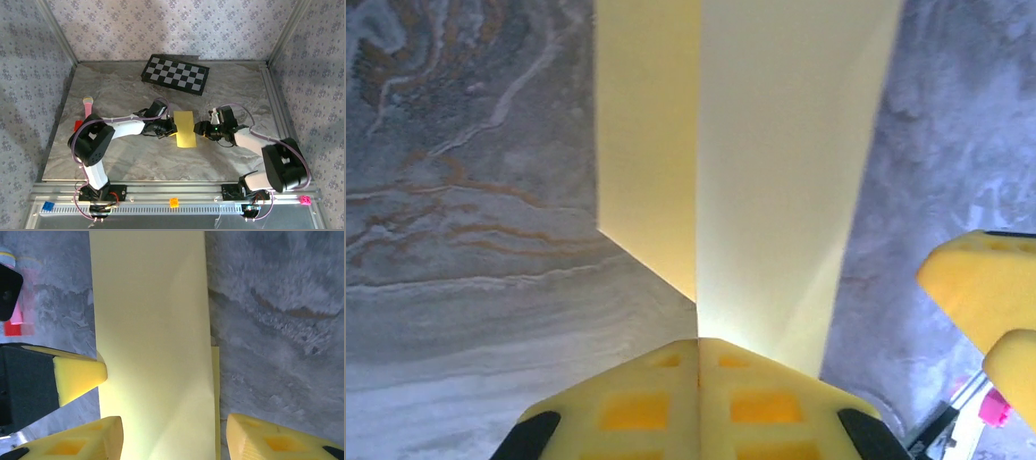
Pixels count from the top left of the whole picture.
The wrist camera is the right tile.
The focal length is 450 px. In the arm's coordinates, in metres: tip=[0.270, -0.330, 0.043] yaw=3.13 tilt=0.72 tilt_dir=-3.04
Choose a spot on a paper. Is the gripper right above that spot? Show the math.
Paper: at (774, 127)
Spot straight below the gripper: (621, 304)
Offset right in the picture ≈ 0.048 m
Offset up in the picture ≈ 0.040 m
Picture right, in the arm's axes = (cos(yaw), sin(yaw)) = (cos(3.13), sin(3.13)) = (-1.000, 0.012)
Picture up, in the arm's axes = (-sin(yaw), cos(yaw)) = (-0.012, -1.000)
Move = offset right × picture right + offset up × picture up = 0.048 × (-1.000, 0.012) + 0.040 × (-0.012, -1.000) = (-0.048, -0.039) m
New position = tip + move = (0.270, -0.330) + (-0.048, -0.039) = (0.222, -0.369) m
Distance to move = √((-0.048)² + (-0.039)²) = 0.062 m
Lined up (within 0.02 m)? 0.062 ≥ 0.02, so no
